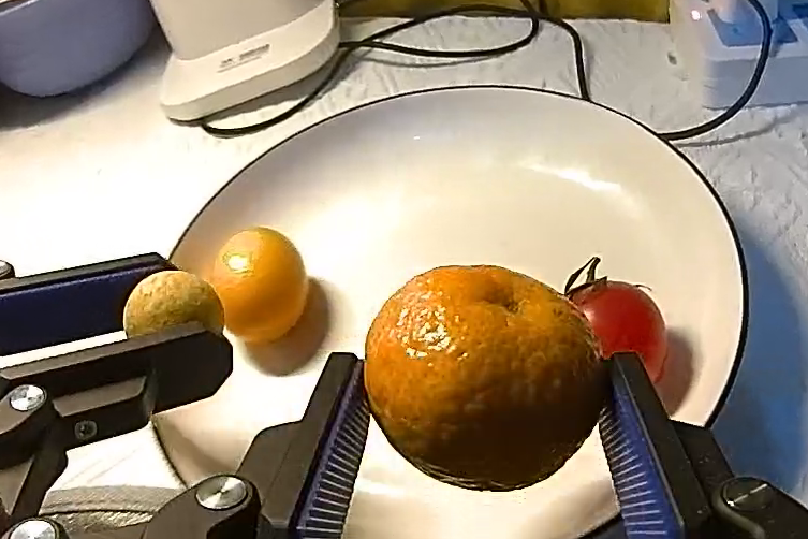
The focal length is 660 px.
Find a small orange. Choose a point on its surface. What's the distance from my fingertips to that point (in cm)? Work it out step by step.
Where the fingertips would meet: pixel (489, 377), depth: about 12.9 cm
Small orange: pixel (262, 285), depth: about 18.9 cm
Forward = object depth - fingertip depth = 18.9 - 12.9 = 6.0 cm
Right of the fingertips: about -6.7 cm
Down from the fingertips: about -1.0 cm
Straight-line distance = sqrt(forward^2 + right^2 + down^2) = sqrt(6.0^2 + (-6.7)^2 + (-1.0)^2) = 9.0 cm
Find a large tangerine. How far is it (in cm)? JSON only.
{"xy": [487, 374], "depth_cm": 10.2}
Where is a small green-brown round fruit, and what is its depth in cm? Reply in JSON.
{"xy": [173, 306], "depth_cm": 13.9}
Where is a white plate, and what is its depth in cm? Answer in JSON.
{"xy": [493, 170], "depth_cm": 24.1}
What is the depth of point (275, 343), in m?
0.201
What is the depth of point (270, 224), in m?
0.230
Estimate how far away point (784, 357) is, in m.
0.179
